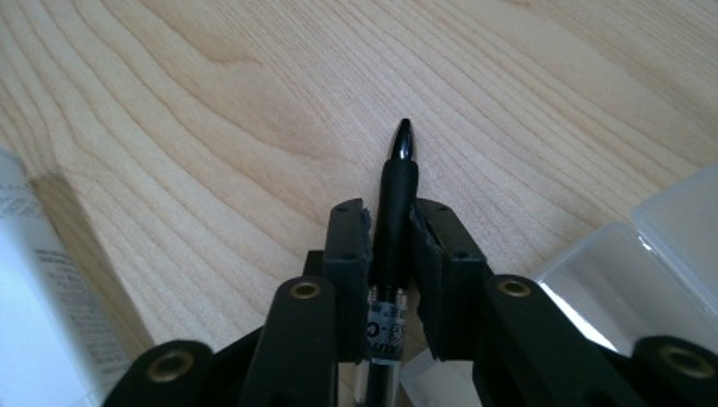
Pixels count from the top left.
Looking through the camera, the surface at [527, 72] is about 13.4 centimeters away.
The distance from the camera to the surface at [143, 338] is 10.4 centimeters.
Relative to the camera, the surface at [566, 148] is deeper than the surface at [110, 355] by 3.1 centimeters.
The depth of the surface at [712, 217] is 11.6 centimeters.
